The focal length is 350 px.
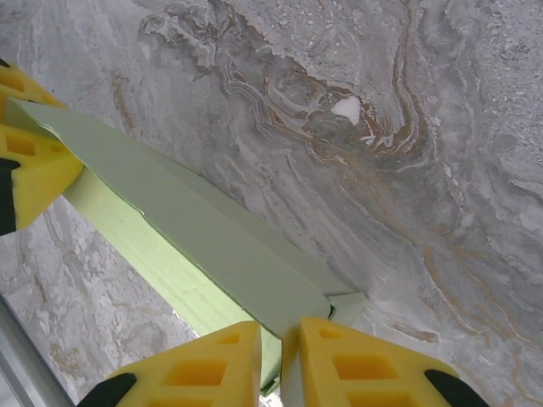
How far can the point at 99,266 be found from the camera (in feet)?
0.927

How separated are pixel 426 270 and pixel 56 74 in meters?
0.387

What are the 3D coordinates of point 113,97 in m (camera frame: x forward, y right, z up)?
(0.322, -0.146, 0.098)

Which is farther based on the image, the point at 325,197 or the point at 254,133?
the point at 254,133

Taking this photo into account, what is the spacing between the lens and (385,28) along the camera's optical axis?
246mm

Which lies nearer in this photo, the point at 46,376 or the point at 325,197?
the point at 325,197

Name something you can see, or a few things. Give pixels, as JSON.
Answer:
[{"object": "box", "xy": [213, 247]}]

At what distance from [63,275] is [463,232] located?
0.304 meters

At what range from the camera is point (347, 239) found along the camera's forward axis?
0.222 m

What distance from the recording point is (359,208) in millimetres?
223

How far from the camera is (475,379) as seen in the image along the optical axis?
7.18 inches

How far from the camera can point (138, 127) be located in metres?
0.303

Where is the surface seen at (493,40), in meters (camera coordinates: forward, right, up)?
(0.219, 0.141, 0.104)

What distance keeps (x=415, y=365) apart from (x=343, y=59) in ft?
0.760

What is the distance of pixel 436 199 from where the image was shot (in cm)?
20.9

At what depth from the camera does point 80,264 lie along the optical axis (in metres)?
0.290

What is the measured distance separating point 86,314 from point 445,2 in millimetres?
351

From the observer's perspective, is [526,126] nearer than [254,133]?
Yes
